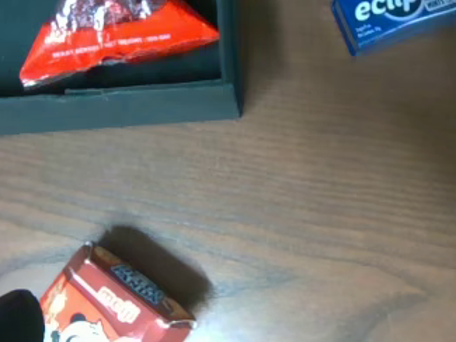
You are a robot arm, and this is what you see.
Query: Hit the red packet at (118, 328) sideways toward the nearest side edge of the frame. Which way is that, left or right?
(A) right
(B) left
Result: B
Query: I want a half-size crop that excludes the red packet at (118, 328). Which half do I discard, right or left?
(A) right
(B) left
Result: B
